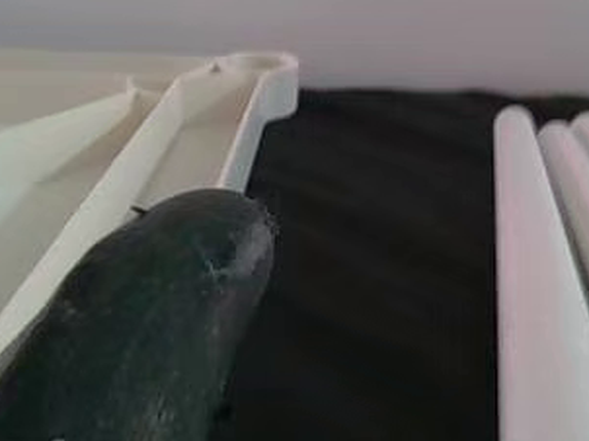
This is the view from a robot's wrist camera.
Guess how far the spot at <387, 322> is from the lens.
~32.8 centimeters
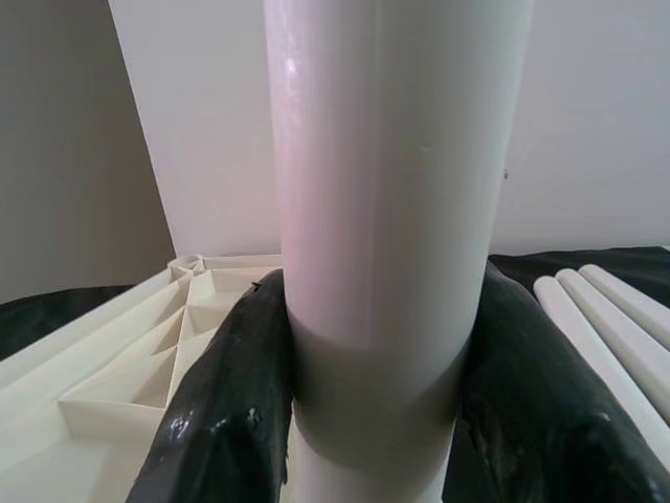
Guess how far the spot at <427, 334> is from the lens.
~6.3 centimeters
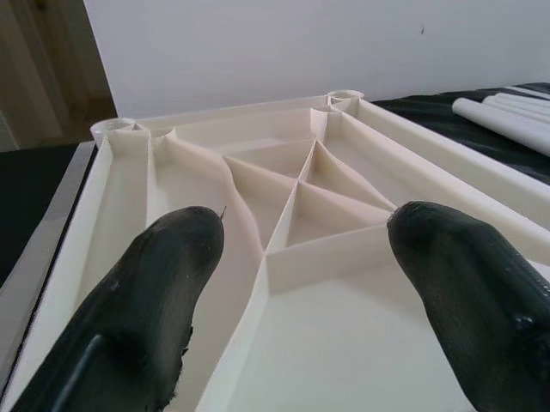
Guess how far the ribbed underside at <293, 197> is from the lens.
~27.3 centimeters
